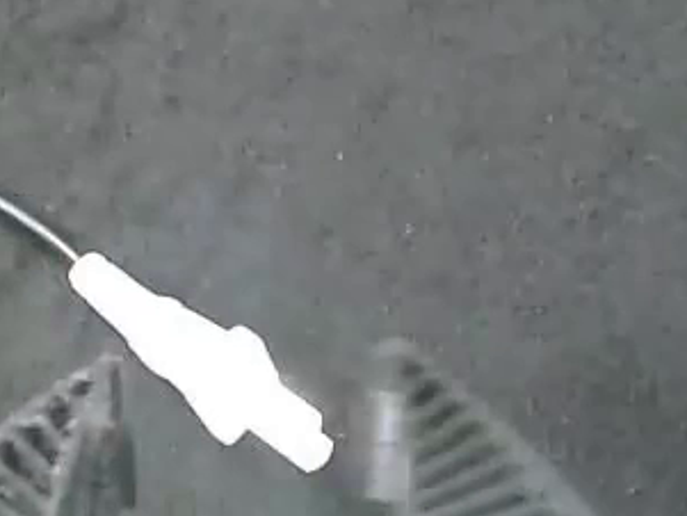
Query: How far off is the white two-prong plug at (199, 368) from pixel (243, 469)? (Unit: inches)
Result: Roughly 0.7 inches in a straight line.
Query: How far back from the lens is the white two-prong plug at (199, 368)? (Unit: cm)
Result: 17.9 centimeters.
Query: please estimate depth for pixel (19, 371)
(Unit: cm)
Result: It's roughly 17.8 centimeters from the lens.
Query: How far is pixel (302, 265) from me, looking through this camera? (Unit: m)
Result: It's roughly 0.186 meters from the lens.
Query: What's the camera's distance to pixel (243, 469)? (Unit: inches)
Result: The camera is 6.8 inches from pixel (243, 469).
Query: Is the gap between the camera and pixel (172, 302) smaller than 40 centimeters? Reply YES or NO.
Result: YES
